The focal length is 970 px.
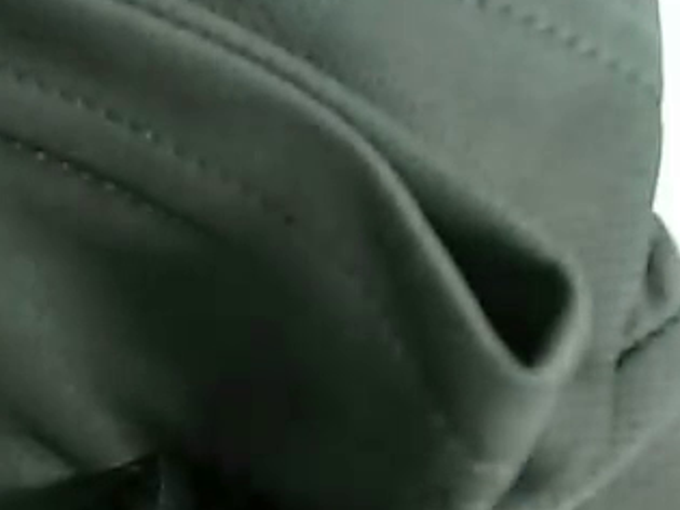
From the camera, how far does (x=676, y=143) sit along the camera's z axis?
12.1cm

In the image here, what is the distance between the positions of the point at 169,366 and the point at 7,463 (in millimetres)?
23

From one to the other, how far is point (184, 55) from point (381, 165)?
2.4 cm

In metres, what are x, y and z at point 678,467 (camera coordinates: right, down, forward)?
(0.042, 0.026, 0.123)

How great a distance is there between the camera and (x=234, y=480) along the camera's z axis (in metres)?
0.118

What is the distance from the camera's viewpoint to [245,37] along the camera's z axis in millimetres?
107

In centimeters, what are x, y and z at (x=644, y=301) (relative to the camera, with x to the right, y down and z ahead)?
(3.6, 0.6, 12.1)

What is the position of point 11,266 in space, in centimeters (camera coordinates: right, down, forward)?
(-3.7, 0.1, 10.8)

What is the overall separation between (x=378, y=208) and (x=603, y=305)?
30 millimetres

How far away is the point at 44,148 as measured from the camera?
105 mm

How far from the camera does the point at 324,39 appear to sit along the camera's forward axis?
0.108 metres

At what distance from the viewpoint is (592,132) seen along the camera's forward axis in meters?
0.116

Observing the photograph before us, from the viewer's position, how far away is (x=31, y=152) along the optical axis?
0.105m

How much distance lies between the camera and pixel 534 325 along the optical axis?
11.6 centimetres

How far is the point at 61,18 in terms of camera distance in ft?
0.334

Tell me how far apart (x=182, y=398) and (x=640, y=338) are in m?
0.055

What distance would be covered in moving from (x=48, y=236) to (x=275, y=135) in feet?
0.092

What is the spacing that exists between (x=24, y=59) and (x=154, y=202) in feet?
0.066
